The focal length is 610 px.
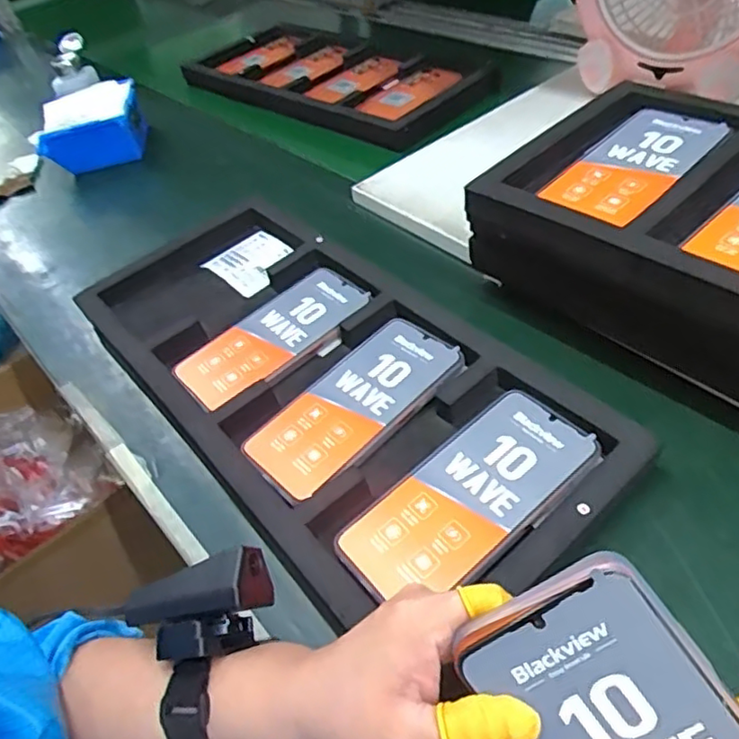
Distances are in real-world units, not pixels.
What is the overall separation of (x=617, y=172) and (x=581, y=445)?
217mm

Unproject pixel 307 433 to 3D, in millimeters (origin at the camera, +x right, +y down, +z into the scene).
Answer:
(-46, 47, 449)

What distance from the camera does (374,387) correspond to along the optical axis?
46.9 centimetres

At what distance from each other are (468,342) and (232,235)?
30.4 centimetres

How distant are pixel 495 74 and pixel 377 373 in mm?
578

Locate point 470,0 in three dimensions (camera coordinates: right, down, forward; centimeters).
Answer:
(20.8, -75.9, 125.2)

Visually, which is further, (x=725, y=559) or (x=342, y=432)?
(x=342, y=432)

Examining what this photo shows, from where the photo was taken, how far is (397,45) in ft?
3.458

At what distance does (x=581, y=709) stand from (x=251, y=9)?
1435mm

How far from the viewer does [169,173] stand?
0.823m

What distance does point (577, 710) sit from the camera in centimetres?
22.9

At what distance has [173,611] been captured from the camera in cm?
29.9

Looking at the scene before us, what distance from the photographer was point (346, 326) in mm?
512

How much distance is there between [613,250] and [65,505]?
0.853m

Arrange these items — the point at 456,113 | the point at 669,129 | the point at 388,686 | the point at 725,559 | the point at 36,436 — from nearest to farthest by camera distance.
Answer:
the point at 388,686 → the point at 725,559 → the point at 669,129 → the point at 456,113 → the point at 36,436

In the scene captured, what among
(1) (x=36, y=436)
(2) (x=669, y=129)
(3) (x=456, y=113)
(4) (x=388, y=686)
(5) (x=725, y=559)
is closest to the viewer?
(4) (x=388, y=686)

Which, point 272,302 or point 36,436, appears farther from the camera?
point 36,436

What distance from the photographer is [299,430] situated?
45.3 cm

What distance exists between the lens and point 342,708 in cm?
24.4

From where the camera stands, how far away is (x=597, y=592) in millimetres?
222

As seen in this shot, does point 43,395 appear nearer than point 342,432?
No

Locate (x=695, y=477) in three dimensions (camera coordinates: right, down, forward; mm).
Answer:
(214, 71, 399)

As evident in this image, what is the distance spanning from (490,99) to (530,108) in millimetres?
58
